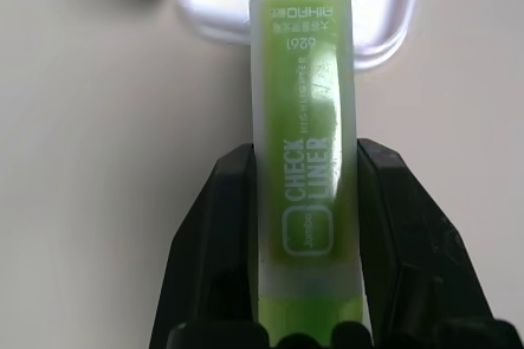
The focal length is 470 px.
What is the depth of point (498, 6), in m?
0.170
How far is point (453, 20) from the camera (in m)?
0.170
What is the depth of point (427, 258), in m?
0.079
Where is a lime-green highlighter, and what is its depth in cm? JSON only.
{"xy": [302, 47], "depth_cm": 11.0}
